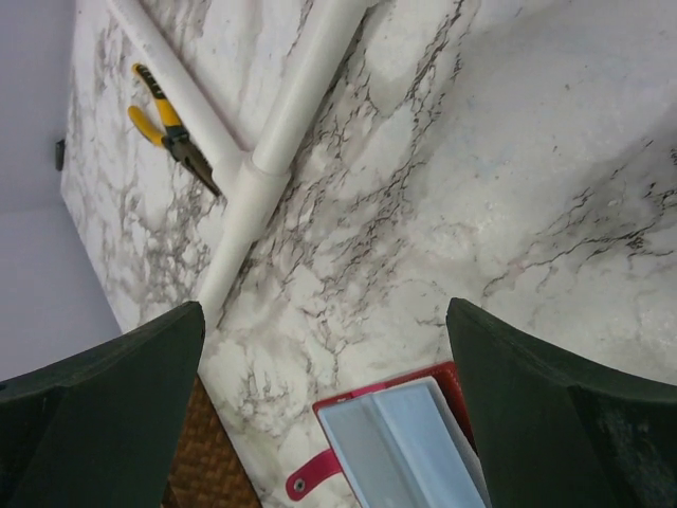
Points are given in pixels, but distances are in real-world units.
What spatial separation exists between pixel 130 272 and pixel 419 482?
0.509 m

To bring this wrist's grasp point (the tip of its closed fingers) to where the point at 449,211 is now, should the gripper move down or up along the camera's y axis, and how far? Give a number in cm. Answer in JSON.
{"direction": "up", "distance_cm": 4.3}

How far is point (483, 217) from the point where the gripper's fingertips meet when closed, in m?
0.102

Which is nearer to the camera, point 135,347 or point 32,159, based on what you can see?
point 135,347

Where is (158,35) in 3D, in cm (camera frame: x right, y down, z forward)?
(-15.7, -18.9, 35.2)

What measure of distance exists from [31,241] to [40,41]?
39.8 centimetres

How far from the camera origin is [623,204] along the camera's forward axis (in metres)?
0.162

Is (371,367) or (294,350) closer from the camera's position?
(371,367)

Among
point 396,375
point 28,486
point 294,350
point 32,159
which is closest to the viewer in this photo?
point 28,486

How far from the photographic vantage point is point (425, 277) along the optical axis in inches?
9.37

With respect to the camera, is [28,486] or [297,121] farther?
[297,121]

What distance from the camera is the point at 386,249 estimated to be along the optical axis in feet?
0.830

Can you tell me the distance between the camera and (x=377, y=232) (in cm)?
25.5

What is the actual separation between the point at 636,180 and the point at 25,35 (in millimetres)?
653

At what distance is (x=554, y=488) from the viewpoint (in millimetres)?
76

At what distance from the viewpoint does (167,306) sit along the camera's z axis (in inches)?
21.21

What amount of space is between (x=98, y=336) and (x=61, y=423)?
31.25 inches

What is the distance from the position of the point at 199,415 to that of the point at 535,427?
1.626ft

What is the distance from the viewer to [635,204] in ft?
0.521

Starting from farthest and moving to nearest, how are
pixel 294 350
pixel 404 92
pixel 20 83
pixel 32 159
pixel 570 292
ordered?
pixel 32 159 → pixel 20 83 → pixel 294 350 → pixel 404 92 → pixel 570 292

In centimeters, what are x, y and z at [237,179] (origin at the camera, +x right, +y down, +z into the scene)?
(-7.3, -5.4, 29.0)

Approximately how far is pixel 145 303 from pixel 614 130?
0.598 metres

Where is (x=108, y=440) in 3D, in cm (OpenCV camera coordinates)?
(-4.9, 3.9, 8.6)

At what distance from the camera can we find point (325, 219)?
284mm

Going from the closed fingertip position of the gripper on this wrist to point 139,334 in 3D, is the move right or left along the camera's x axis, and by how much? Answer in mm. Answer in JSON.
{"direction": "left", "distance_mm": 47}

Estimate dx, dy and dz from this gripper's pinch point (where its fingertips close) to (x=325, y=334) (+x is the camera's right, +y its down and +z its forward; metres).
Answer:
(-0.006, 0.040, 0.169)

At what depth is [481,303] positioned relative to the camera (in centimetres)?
21.7
